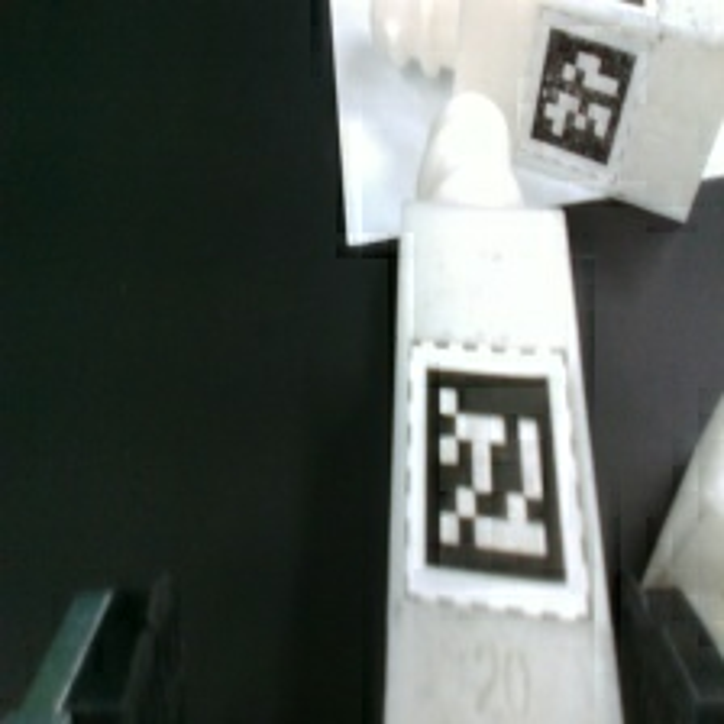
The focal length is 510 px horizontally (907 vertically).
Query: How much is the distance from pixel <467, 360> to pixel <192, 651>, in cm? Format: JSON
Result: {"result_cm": 6.2}
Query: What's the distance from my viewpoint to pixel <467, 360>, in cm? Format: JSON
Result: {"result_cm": 8.6}
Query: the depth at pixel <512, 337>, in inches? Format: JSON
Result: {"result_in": 3.4}
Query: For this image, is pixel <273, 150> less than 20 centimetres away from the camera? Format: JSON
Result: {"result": true}
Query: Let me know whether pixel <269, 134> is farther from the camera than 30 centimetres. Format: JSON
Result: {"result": false}
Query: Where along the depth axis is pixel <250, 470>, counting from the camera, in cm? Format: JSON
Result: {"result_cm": 11.4}
